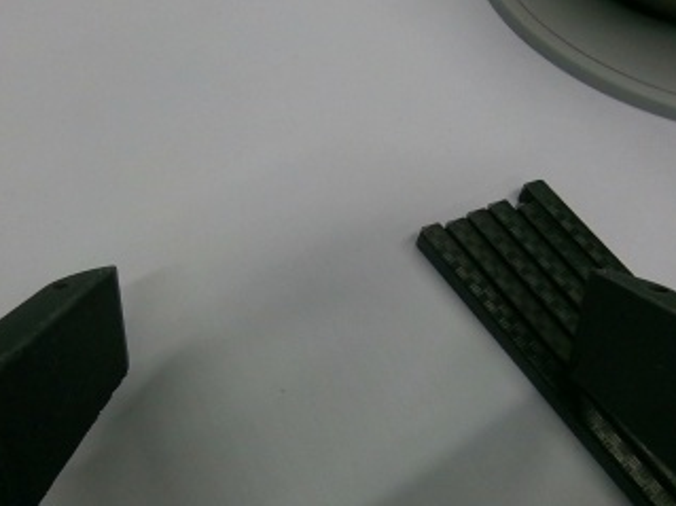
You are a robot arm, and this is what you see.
(1) When you look at this photo, can you tell me which of the two, point (x=145, y=77) or point (x=274, y=320), is positioned farther away from the camera that took it?
Solution: Point (x=145, y=77)
(2) which of the black strip at (x=513, y=261) and point (x=77, y=460) does the camera see from farther away
Solution: The black strip at (x=513, y=261)
(3) Give an estimate of the distance between the black strip at (x=513, y=261) and point (x=223, y=250). [centimeters]
Solution: 7.2 cm
(4) Depth estimate for point (x=234, y=30), please. [centimeters]
Solution: 15.6 cm
(5) How far into the scene is point (x=393, y=263), counting from the camera, in centimeters?
Solution: 11.8 cm
